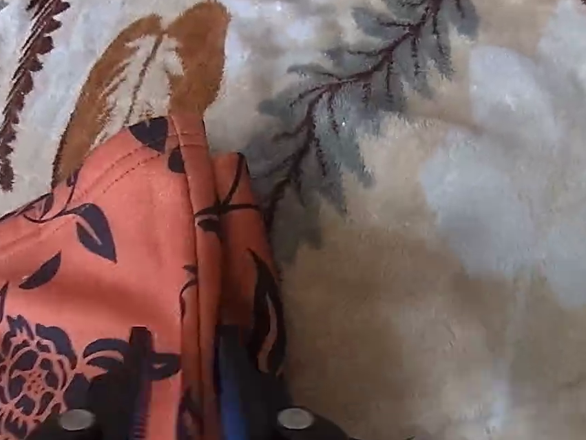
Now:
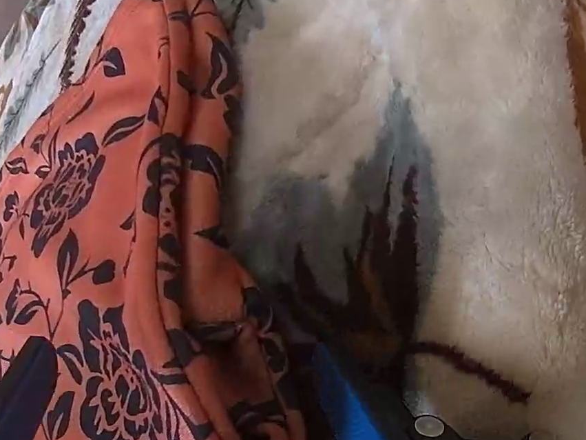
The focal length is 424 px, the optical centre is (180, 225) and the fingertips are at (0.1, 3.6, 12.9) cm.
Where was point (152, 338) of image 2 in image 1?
out of view
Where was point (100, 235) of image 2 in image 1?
out of view
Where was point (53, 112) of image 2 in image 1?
out of view
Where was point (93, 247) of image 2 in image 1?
out of view
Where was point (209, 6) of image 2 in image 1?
[247, 189]
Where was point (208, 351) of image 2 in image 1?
out of view
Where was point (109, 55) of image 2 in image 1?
[87, 212]
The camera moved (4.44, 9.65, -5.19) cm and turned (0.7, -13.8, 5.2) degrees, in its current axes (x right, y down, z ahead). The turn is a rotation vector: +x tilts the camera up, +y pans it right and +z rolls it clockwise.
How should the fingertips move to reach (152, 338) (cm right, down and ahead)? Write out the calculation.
Match in image 1: out of view, so can't triangulate
Estimated depth: about 11.3 cm
Right of the camera = (x - centre x) * depth / focal length = (152 - 180) * 11.3 / 424 = -0.7 cm
Down from the camera = (y - centre y) * depth / focal length = (338 - 225) * 11.3 / 424 = 3.0 cm
Offset = (right, down, depth) - fingertips = (-0.7, 3.0, 11.3) - (0.1, 3.6, 12.9) = (-0.8, -0.6, -1.6) cm
Is that point where the fingertips would close? yes
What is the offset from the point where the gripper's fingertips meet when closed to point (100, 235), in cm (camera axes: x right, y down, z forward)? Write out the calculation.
Match in image 1: out of view, so can't triangulate
Estimated depth: about 16.9 cm
Right of the camera = (x - centre x) * depth / focal length = (100 - 180) * 16.9 / 424 = -3.2 cm
Down from the camera = (y - centre y) * depth / focal length = (235 - 225) * 16.9 / 424 = 0.4 cm
Offset = (right, down, depth) - fingertips = (-3.2, 0.4, 16.9) - (0.1, 3.6, 12.9) = (-3.3, -3.2, 4.0) cm
Is that point where the fingertips would close? no
